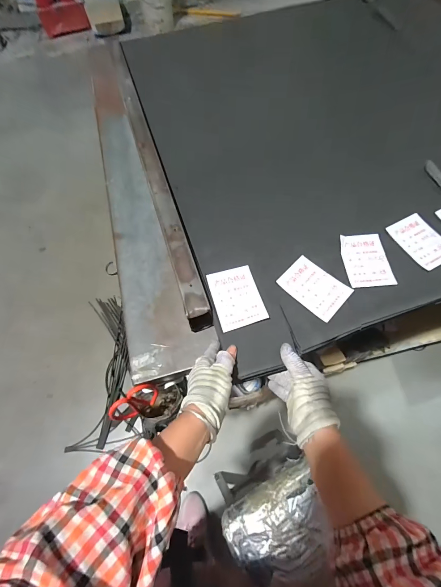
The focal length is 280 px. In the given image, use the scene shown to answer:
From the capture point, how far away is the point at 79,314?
4.614ft

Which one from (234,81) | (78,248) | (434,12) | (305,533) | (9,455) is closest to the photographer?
(305,533)

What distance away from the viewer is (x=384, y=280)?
0.466 metres

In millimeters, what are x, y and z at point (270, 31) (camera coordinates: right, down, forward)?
(121, -634, 676)

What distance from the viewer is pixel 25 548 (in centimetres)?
22.2

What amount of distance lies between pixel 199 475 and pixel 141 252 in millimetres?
984

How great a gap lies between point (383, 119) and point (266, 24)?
0.361m

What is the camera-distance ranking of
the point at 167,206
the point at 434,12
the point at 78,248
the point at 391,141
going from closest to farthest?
1. the point at 167,206
2. the point at 391,141
3. the point at 434,12
4. the point at 78,248

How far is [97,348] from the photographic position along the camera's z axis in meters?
1.365

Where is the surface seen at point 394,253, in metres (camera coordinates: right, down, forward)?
(0.303, -0.070, 0.489)

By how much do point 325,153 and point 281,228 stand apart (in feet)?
0.729

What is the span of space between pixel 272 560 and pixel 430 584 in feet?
0.644

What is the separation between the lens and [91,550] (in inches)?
9.32

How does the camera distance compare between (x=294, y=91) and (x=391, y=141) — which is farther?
(x=294, y=91)

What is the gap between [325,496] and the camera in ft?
1.066

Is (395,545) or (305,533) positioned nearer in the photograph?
(395,545)

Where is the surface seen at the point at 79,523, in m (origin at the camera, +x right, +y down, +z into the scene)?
(-0.125, 0.203, 0.248)

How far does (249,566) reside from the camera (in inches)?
14.41

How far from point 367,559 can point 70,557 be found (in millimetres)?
259

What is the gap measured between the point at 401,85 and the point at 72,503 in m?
0.915

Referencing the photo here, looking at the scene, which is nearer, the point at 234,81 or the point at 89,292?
the point at 234,81

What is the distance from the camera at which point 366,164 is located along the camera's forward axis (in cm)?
69.3

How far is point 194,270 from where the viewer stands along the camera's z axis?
469 mm
